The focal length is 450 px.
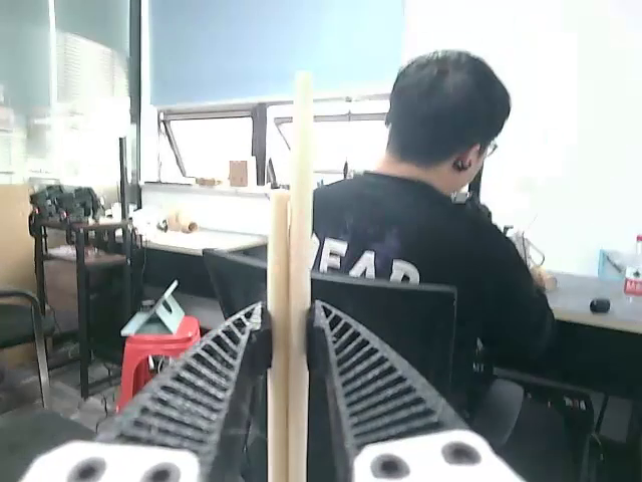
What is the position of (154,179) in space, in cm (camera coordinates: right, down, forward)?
(-92.3, -31.9, 263.1)

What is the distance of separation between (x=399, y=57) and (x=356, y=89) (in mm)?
231

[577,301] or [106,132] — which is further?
[106,132]

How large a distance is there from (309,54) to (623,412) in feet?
6.09

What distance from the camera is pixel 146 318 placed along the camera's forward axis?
5.161 ft

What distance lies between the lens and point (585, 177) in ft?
5.52

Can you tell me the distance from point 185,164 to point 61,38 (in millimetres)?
881

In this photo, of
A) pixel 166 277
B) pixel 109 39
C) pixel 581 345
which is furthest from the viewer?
pixel 109 39

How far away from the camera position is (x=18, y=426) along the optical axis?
570 mm

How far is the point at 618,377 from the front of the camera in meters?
1.11

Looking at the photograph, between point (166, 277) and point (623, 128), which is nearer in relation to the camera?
point (623, 128)

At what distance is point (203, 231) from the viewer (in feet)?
7.47

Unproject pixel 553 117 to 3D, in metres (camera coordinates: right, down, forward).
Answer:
(0.892, -0.437, 1.717)

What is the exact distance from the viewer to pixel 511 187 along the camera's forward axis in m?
1.80

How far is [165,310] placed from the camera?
5.418ft

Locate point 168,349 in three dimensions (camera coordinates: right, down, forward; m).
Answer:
(-0.491, 0.384, 1.525)

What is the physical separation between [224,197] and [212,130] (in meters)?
0.39

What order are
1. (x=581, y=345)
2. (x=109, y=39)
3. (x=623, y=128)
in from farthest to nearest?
(x=109, y=39) > (x=623, y=128) > (x=581, y=345)

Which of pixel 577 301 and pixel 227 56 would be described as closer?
pixel 577 301

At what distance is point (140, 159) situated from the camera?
103.28 inches

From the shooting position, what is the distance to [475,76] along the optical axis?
66.4cm

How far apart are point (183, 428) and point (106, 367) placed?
2098 millimetres

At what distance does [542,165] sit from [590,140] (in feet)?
0.58
